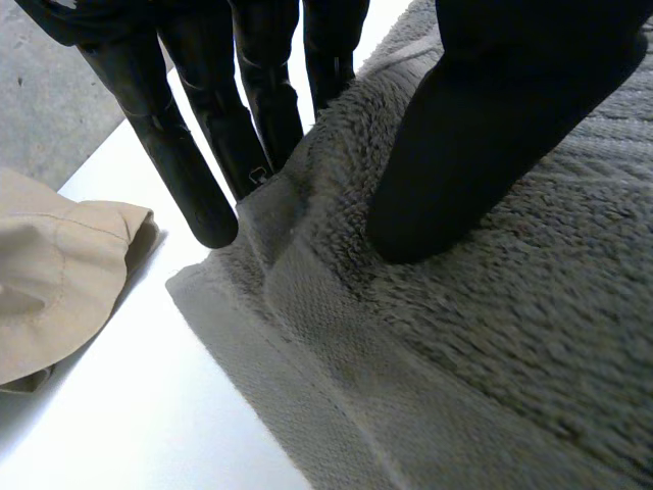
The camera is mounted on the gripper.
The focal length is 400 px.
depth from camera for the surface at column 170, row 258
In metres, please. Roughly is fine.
It's 0.19 m away.
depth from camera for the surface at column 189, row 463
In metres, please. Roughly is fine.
It's 0.11 m away.
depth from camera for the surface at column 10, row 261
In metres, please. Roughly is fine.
It's 0.18 m away.
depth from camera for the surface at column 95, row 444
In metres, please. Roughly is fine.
It's 0.14 m away.
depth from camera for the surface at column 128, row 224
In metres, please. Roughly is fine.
It's 0.18 m away.
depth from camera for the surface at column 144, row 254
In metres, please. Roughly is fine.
It's 0.20 m away.
